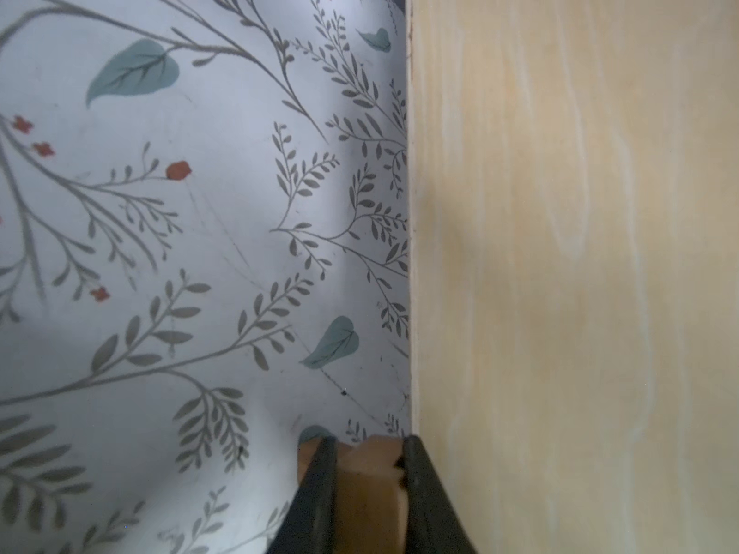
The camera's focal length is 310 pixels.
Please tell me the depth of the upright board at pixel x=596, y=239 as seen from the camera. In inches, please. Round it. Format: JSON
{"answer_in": 4}

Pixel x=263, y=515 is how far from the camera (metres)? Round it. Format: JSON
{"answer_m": 0.11}

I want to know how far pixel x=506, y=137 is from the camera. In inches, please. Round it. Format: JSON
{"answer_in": 4}

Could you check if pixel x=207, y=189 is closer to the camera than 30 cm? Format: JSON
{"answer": true}

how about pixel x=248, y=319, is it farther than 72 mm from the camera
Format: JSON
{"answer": true}

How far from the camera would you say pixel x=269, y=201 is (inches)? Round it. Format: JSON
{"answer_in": 5}

